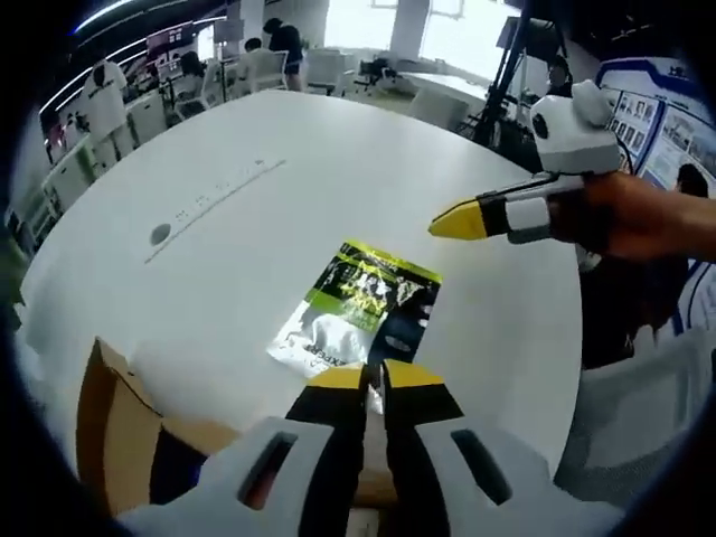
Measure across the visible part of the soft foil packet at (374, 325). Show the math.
Actual size ≈ 11.8 cm
Endpoints: (305, 297), (418, 344)
Size in pixels = √((418 - 305)² + (344 - 297)²) = 122 px
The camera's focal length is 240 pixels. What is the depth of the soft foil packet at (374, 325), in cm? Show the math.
Depth = focal length · actual size / size in pixels = 240 · 11.8 / 122 = 23.2 cm
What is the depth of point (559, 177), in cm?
13.3
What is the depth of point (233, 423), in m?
0.14
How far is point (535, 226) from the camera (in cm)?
13.6
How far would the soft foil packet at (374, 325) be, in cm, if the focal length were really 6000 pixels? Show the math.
Depth = focal length · actual size / size in pixels = 6000 · 11.8 / 122 = 580.3 cm
